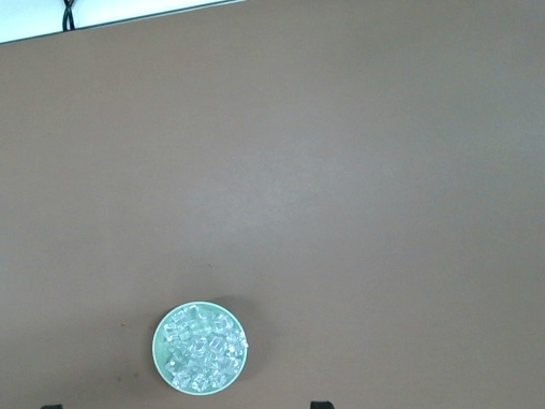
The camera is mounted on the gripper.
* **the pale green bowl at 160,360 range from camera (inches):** 23
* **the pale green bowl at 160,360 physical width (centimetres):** 14
